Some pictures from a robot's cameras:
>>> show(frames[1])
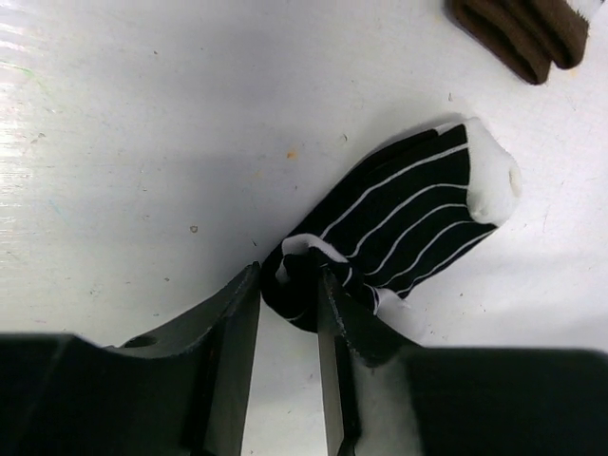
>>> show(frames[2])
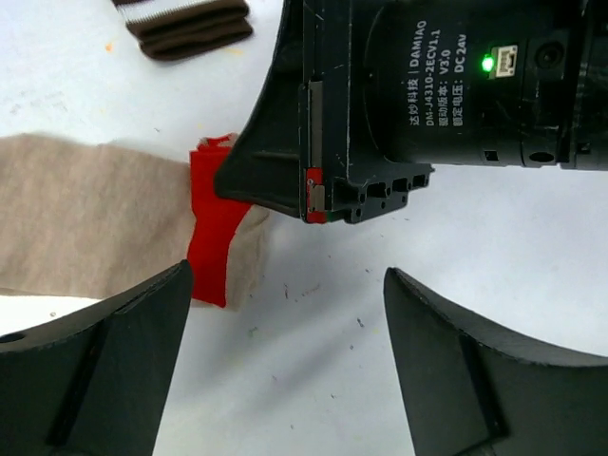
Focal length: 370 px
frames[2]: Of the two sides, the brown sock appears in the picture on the left.
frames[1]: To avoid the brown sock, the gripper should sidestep left.
